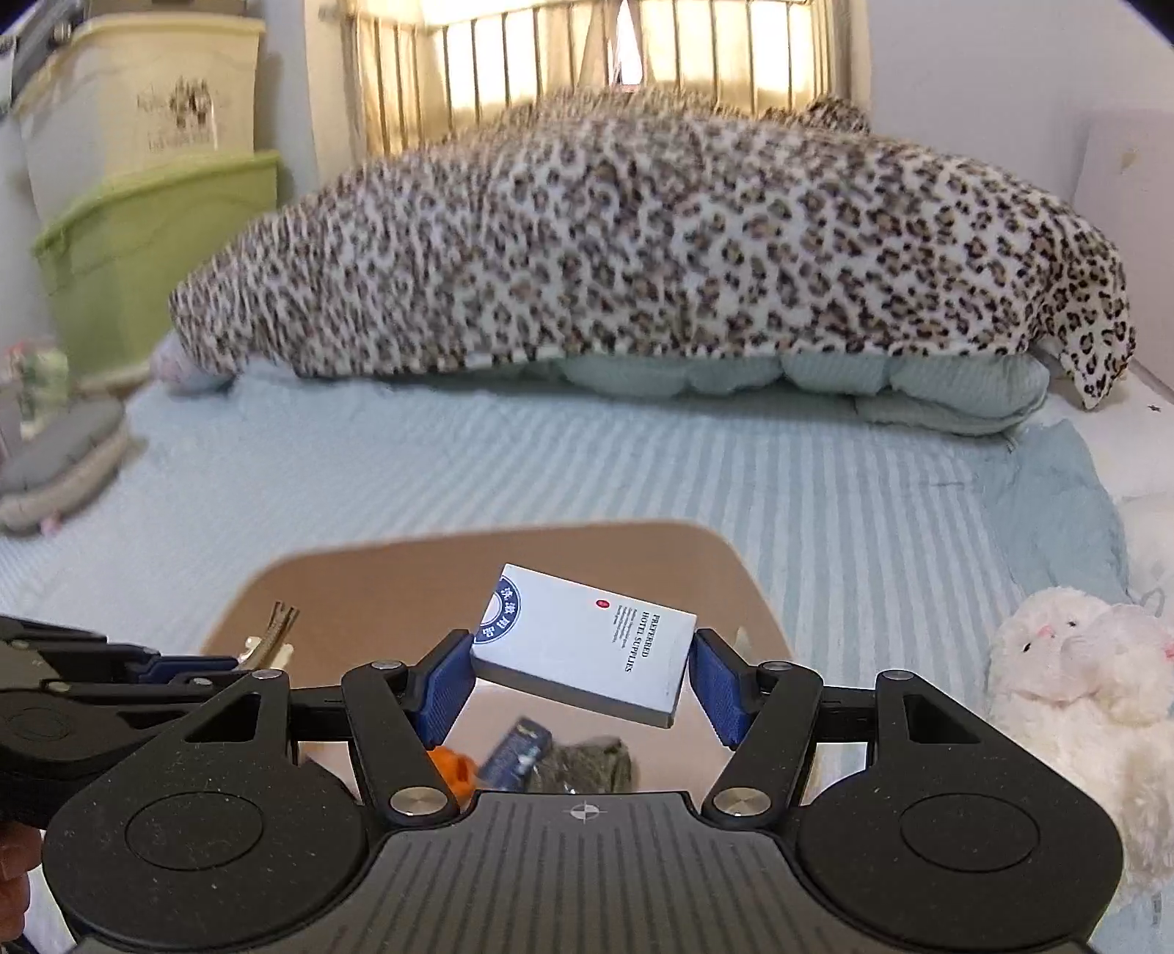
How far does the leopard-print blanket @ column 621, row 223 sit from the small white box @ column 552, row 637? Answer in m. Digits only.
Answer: 0.567
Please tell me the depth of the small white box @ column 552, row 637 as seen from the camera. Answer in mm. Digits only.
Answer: 131
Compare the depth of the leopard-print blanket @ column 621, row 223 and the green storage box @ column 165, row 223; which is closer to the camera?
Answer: leopard-print blanket
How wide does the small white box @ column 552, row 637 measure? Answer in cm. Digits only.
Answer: 2.9
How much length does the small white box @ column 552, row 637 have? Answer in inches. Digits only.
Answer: 2.0
